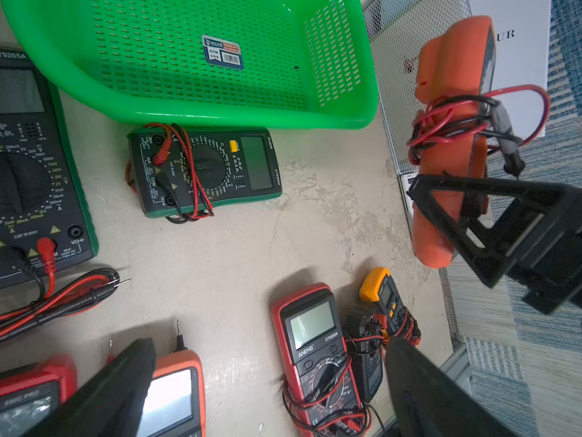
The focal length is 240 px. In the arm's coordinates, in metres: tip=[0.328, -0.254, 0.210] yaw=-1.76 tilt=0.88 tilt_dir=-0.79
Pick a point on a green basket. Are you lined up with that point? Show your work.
Green basket: pixel (198, 110)
Going straight down, the gripper lands at: (166, 301)
Error right in the image ≈ -0.008 m, ignoring height (the point only appears right of the landing spot because of the viewpoint)
Error up in the image ≈ 0.145 m
Image right, in the arm's axes = (cos(yaw), sin(yaw)) = (cos(-1.76), sin(-1.76)) = (-0.188, -0.982)
Image up, in the arm's axes = (-sin(yaw), cos(yaw)) = (0.982, -0.188)
Move = error right · image right + error up · image up = -0.008 · (-0.188, -0.982) + 0.145 · (0.982, -0.188) = (0.144, -0.019) m
Target = tip + move = (0.328, -0.254) + (0.144, -0.019) = (0.472, -0.273) m
Distance to move = √(0.144² + (-0.019)²) = 0.145 m
Lined up (within 0.02 m)? 0.145 ≥ 0.02, so no
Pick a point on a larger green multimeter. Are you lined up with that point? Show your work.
Larger green multimeter: pixel (4, 170)
Going straight down, the gripper lands at: (166, 301)
Error right in the image ≈ -0.124 m
Error up in the image ≈ 0.096 m
Image right, in the arm's axes = (cos(yaw), sin(yaw)) = (cos(-1.76), sin(-1.76)) = (-0.188, -0.982)
Image up, in the arm's axes = (-sin(yaw), cos(yaw)) = (0.982, -0.188)
Move = error right · image right + error up · image up = -0.124 · (-0.188, -0.982) + 0.096 · (0.982, -0.188) = (0.118, 0.104) m
Target = tip + move = (0.328, -0.254) + (0.118, 0.104) = (0.446, -0.150) m
Distance to move = √(0.118² + 0.104²) = 0.157 m
Lined up (within 0.02 m)? 0.157 ≥ 0.02, so no
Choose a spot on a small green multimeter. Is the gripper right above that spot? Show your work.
Small green multimeter: pixel (203, 174)
Going straight down, the gripper lands at: (166, 301)
Error right in the image ≈ 0.020 m
Error up in the image ≈ 0.121 m
Image right, in the arm's axes = (cos(yaw), sin(yaw)) = (cos(-1.76), sin(-1.76)) = (-0.188, -0.982)
Image up, in the arm's axes = (-sin(yaw), cos(yaw)) = (0.982, -0.188)
Move = error right · image right + error up · image up = 0.020 · (-0.188, -0.982) + 0.121 · (0.982, -0.188) = (0.115, -0.042) m
Target = tip + move = (0.328, -0.254) + (0.115, -0.042) = (0.443, -0.296) m
Distance to move = √(0.115² + (-0.042)²) = 0.122 m
Lined up (within 0.02 m)? 0.122 ≥ 0.02, so no
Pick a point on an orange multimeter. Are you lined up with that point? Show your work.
Orange multimeter: pixel (451, 94)
Going straight down, the gripper lands at: (166, 301)
Error right in the image ≈ 0.147 m
Error up in the image ≈ 0.150 m
Image right, in the arm's axes = (cos(yaw), sin(yaw)) = (cos(-1.76), sin(-1.76)) = (-0.188, -0.982)
Image up, in the arm's axes = (-sin(yaw), cos(yaw)) = (0.982, -0.188)
Move = error right · image right + error up · image up = 0.147 · (-0.188, -0.982) + 0.150 · (0.982, -0.188) = (0.120, -0.173) m
Target = tip + move = (0.328, -0.254) + (0.120, -0.173) = (0.448, -0.427) m
Distance to move = √(0.120² + (-0.173)²) = 0.211 m
Lined up (within 0.02 m)? 0.211 ≥ 0.02, so no
